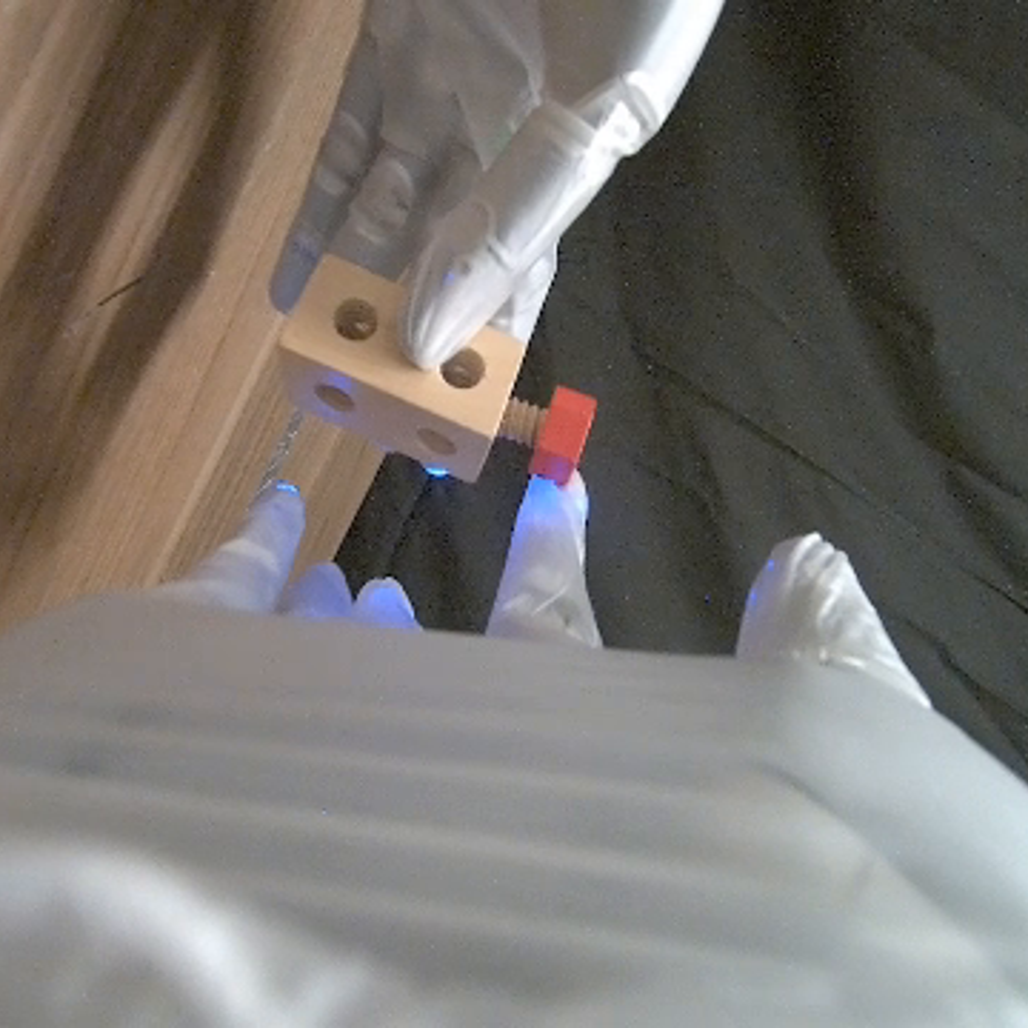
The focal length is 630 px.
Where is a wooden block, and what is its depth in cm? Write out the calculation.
Location: (424, 412)
Opposite edges: (290, 321), (501, 416)
Apparent size = √((501 − 290)² + (416 − 321)²) = 231 px
Actual size ≈ 6.0 cm
Distance from the camera = focal length × actual size ÷ apparent size = 630 × 6.0 ÷ 231 = 16.4 cm
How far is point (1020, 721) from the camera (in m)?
0.677
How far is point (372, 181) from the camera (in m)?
0.198
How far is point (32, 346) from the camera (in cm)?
20.7
